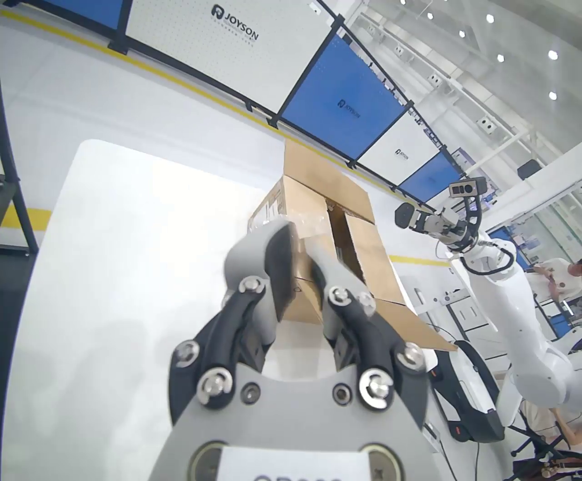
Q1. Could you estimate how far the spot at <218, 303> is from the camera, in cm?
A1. approx. 38.8 centimeters

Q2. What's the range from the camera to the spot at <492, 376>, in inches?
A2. approx. 61.4 inches

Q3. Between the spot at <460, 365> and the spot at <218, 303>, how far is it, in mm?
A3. approx. 1968 millimeters

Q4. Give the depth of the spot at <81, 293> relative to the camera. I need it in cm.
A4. approx. 27.8 centimeters

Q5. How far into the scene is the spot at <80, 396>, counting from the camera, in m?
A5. approx. 0.228 meters

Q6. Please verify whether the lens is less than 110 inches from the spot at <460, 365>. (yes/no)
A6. yes

